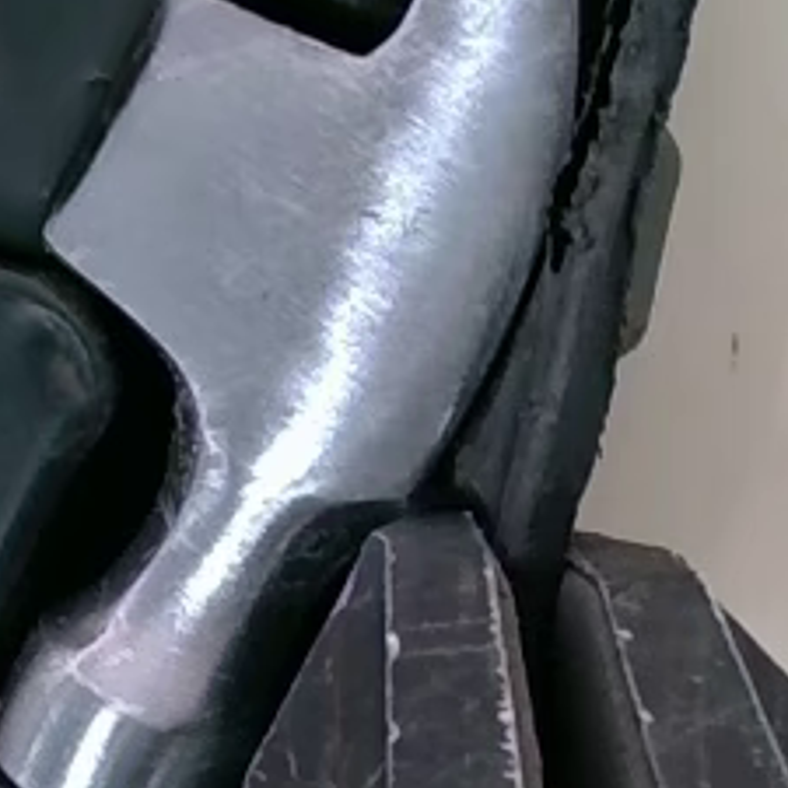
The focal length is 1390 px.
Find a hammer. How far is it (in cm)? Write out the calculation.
Position in the image: (309, 320)
Opposite edges: (100, 151), (493, 360)
Apparent size = √((493 - 100)² + (360 - 151)²) = 445 px
Physical size ≈ 3.2 cm
Depth = focal length × physical size / apparent size = 1390 × 3.2 / 445 = 10.0 cm
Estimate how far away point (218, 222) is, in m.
0.10
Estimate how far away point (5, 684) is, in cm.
10.9
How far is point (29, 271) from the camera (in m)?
0.10
